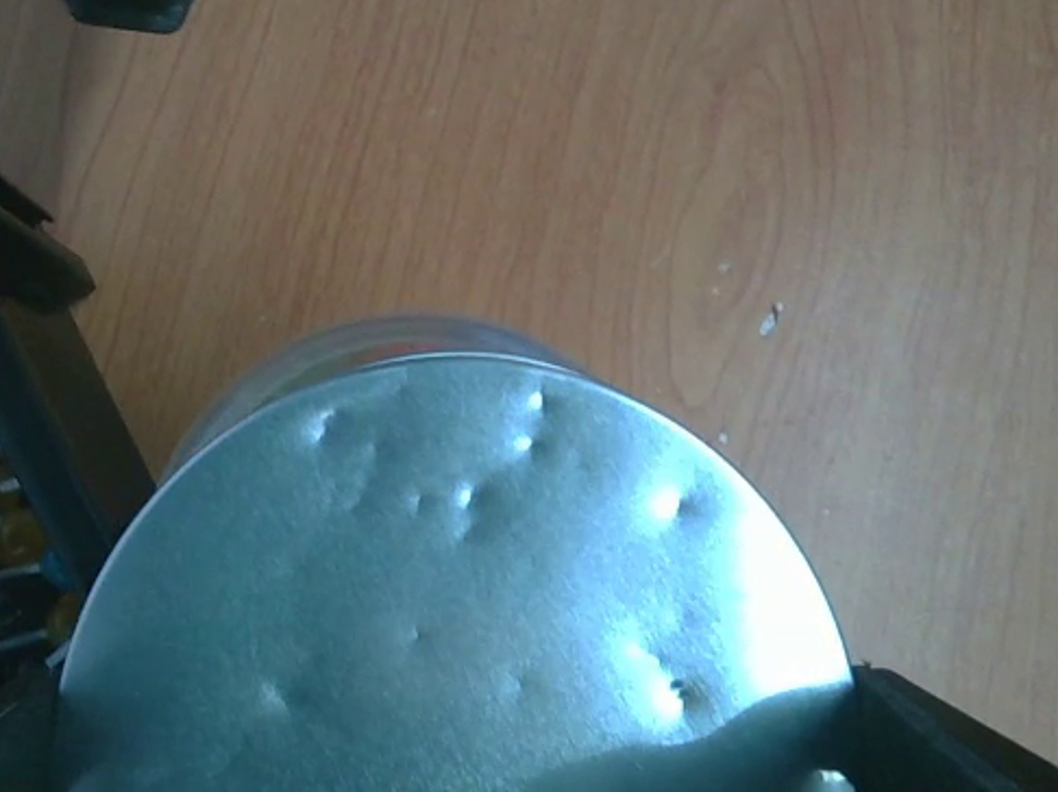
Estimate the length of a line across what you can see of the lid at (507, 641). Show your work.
Actual size: about 7.8 cm
Endpoints: (72, 641), (841, 641)
Size in pixels = 841 - 72 = 769 px
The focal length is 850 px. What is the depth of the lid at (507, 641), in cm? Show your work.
Depth = focal length * actual size / size in pixels = 850 * 7.8 / 769 = 8.6 cm
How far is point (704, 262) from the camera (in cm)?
23.3
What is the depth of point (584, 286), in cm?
23.3
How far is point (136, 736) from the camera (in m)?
0.084
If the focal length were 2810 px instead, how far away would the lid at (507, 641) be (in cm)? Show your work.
Depth = focal length * actual size / size in pixels = 2810 * 7.8 / 769 = 28.5 cm
